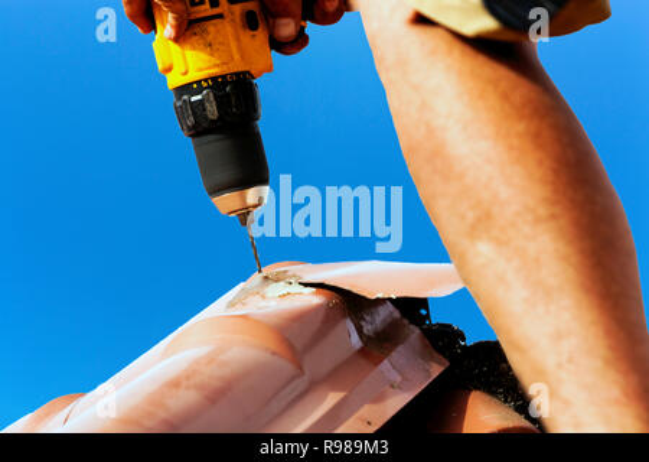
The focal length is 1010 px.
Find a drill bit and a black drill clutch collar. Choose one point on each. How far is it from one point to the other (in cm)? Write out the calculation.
Drill bit: pixel (248, 224), depth: about 70.3 cm
Black drill clutch collar: pixel (217, 103), depth: about 67.3 cm
Gap across the image: about 8.3 cm
Depth gap = 70.3 - 67.3 = 3.0 cm
Distance = sqrt(gap across the image^2 + depth gap^2) = sqrt(8.3^2 + 3.0^2) = 8.8 cm
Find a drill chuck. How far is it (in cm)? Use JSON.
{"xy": [227, 139], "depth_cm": 68.5}
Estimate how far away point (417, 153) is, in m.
0.432
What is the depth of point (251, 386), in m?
0.475
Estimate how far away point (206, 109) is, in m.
0.675
